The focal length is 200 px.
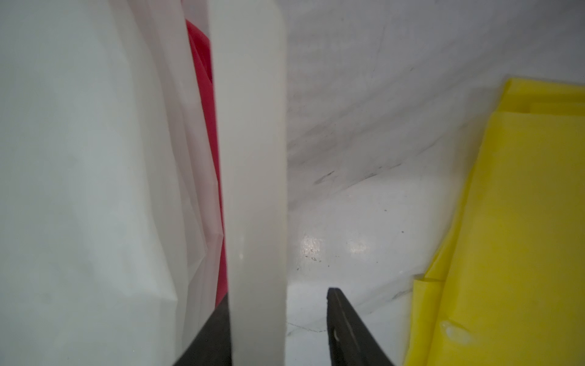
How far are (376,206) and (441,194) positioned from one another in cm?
4.4

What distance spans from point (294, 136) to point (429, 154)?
0.09m

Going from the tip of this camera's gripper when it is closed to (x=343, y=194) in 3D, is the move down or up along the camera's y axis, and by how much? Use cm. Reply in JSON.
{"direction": "up", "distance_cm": 4.3}

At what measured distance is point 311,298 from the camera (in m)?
0.17

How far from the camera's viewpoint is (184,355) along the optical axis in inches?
2.38

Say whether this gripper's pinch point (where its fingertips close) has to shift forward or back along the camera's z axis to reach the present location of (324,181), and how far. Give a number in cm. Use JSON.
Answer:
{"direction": "forward", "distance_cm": 5.7}

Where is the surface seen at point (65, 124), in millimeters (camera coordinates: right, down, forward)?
(-71, -18, 66)

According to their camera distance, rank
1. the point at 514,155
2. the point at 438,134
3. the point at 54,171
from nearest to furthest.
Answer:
the point at 54,171
the point at 514,155
the point at 438,134

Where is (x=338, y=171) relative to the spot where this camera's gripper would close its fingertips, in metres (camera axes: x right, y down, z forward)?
(0.038, -0.059, 0.054)

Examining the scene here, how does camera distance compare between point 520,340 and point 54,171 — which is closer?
point 54,171

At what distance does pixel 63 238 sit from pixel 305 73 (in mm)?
146

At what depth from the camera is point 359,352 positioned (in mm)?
60

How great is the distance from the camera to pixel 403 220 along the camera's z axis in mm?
150

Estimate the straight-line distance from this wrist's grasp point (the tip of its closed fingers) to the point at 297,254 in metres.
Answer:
0.07

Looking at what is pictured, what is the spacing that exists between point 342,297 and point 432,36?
150 millimetres

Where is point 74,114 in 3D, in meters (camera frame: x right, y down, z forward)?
(-0.067, -0.020, 0.065)

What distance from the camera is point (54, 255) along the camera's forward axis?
0.251ft

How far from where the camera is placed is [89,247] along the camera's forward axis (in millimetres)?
77

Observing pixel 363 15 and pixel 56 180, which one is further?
pixel 363 15

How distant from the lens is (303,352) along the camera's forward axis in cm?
18.7

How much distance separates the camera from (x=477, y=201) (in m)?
0.12

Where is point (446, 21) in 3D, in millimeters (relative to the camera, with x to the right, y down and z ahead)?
(97, -90, 123)

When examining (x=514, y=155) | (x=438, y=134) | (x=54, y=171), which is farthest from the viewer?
(x=438, y=134)

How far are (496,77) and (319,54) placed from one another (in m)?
0.11

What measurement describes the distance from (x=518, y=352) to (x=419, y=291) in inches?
2.41

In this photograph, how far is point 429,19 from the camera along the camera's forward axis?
4.86 inches

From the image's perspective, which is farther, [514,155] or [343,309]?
[514,155]
